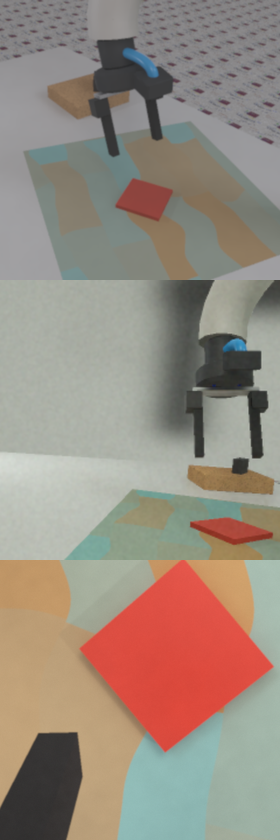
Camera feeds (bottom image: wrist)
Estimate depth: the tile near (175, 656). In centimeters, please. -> Around 19.3 centimeters.
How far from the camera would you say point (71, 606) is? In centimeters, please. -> Around 20.3 centimeters.
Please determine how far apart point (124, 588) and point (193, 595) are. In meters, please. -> Around 0.039 meters.
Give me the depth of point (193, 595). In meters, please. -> Around 0.187 meters.
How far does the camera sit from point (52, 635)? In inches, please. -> Around 8.2 inches.
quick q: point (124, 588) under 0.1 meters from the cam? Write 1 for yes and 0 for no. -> 0
